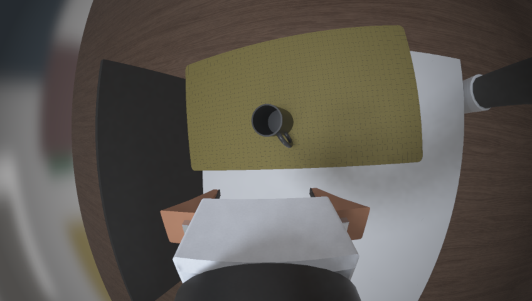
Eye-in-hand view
**Would the gripper still be short of the mug after advancing 20 cm in the direction it points? Yes or no?**
yes

**What is the depth gap between the gripper fingertips and the spot at (x=364, y=168), along the approach direction only, in cm?**
25.5

**If the jaws kept going straight ahead, would they pass within 3 cm of the mug? Yes or no?**
yes

**How far apart sideways are the gripper tips and the spot at (x=310, y=95), and in what direction, in cm? Count right as positive.**
+11.0

**If the end effector wanted to touch the spot at (x=320, y=70), how should it shift along each of its own axes, in cm? Positive means right and down and forward.**
(+13.4, -12.7, +33.7)

